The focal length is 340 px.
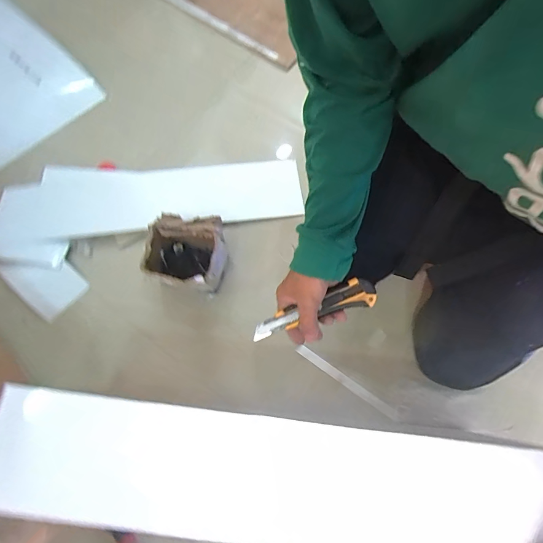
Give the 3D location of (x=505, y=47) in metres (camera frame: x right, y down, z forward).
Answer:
(0.142, -0.136, 0.207)

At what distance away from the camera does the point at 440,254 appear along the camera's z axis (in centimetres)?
49.9

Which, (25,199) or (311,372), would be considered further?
(25,199)

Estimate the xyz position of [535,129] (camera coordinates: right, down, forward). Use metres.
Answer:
(0.170, -0.091, 0.219)

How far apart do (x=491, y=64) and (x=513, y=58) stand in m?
0.020

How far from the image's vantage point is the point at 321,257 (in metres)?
0.406

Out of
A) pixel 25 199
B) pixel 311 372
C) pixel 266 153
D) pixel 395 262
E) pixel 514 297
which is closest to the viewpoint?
pixel 514 297

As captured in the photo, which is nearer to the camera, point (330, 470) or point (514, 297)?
point (330, 470)

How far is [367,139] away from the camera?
1.294 ft

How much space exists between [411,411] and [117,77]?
126.9cm

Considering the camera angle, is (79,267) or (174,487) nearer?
(174,487)

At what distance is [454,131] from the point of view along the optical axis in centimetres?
30.6

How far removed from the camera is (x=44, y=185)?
2.497ft

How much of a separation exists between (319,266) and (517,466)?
0.304m

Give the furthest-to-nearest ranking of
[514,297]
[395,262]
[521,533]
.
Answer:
[395,262] → [514,297] → [521,533]

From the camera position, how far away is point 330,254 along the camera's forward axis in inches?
16.19

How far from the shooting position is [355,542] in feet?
1.139

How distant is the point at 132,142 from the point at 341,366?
1080mm

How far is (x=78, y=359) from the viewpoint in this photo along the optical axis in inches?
24.16

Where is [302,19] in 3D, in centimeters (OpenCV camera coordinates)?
(3.1, -25.4, 34.3)

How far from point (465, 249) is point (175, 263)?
0.523 metres

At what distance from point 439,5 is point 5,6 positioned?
1.948 m

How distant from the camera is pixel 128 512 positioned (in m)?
0.354
